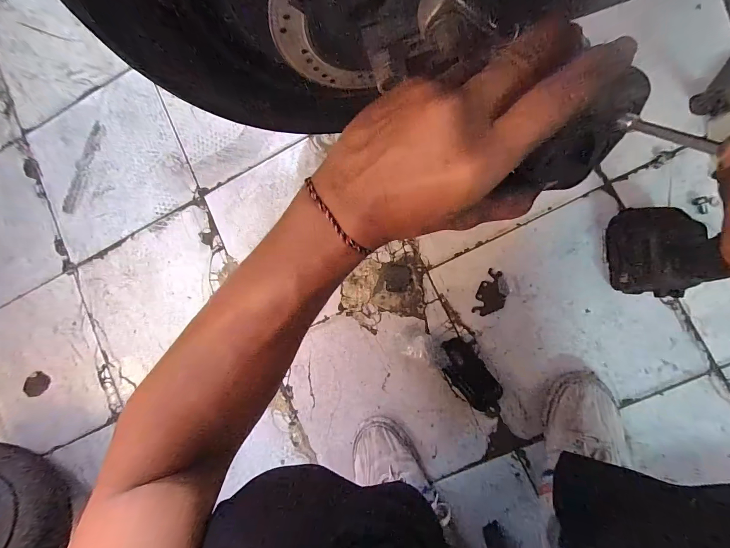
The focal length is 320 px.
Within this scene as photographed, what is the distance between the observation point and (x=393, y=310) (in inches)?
20.77

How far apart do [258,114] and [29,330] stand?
0.663 metres

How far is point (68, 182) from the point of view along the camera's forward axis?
64.4cm

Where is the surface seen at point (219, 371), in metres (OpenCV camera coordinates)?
(-0.094, 0.062, 0.208)

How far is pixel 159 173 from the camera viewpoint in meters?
0.608

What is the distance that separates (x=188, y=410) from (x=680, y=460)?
0.645 meters

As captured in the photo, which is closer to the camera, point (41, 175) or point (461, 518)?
point (461, 518)

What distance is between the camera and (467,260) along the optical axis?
1.689 feet

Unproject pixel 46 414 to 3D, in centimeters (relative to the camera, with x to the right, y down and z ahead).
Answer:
(-62.0, 27.2, 63.0)

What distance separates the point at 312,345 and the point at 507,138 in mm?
475

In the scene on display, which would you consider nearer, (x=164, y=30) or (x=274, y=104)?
(x=164, y=30)

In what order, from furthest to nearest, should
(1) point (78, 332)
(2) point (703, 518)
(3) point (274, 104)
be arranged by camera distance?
(1) point (78, 332) > (3) point (274, 104) > (2) point (703, 518)

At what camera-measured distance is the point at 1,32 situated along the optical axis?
0.676m

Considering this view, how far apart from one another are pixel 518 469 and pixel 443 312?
256 mm

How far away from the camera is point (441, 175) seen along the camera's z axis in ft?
0.466

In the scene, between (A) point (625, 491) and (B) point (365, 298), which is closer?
(A) point (625, 491)

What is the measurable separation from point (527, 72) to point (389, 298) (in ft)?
1.326

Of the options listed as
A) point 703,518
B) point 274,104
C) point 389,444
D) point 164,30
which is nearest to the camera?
point 703,518

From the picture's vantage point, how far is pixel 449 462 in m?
0.507

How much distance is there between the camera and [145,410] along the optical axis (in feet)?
0.692

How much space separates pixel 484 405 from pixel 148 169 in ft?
2.360

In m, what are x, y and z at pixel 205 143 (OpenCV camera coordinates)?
(-0.292, -0.240, 0.595)

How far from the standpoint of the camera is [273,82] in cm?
39.4
